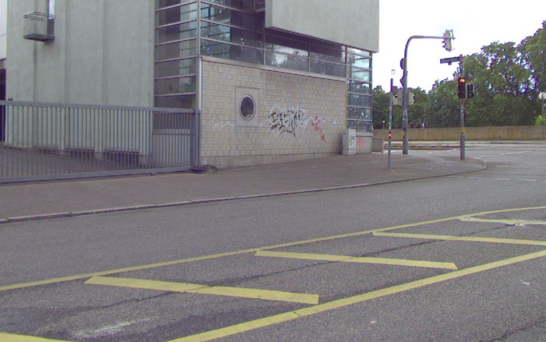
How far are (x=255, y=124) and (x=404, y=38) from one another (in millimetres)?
11359

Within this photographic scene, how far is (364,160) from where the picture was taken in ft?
63.2

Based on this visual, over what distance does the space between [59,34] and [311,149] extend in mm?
12232

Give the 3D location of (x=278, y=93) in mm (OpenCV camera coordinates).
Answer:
(160, -2937, 20789)

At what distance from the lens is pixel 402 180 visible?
47.3 ft

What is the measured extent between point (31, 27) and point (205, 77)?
11717 mm

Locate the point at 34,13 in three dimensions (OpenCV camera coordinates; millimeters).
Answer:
(-11461, -7245, 23490)

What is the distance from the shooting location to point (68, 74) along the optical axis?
71.8 ft

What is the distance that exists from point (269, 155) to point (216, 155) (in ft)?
9.82

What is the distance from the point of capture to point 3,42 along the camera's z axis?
25.4 meters

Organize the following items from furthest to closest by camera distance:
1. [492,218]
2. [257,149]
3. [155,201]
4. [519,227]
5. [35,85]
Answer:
1. [35,85]
2. [257,149]
3. [155,201]
4. [492,218]
5. [519,227]

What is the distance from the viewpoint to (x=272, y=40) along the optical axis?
20.4 metres

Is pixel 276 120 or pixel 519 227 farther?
pixel 276 120

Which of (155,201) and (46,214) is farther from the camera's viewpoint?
(155,201)

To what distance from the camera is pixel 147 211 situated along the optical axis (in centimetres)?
914

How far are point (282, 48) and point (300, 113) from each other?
2.76 metres

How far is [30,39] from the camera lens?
2369 centimetres

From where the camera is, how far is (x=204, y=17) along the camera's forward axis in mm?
17384

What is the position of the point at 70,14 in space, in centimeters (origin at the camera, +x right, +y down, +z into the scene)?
(-888, -658, 2161)

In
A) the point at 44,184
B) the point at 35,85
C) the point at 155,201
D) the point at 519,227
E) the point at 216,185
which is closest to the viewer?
the point at 519,227

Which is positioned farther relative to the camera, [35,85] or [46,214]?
[35,85]

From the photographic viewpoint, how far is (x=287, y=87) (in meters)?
21.2

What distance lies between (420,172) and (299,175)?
4.02 metres
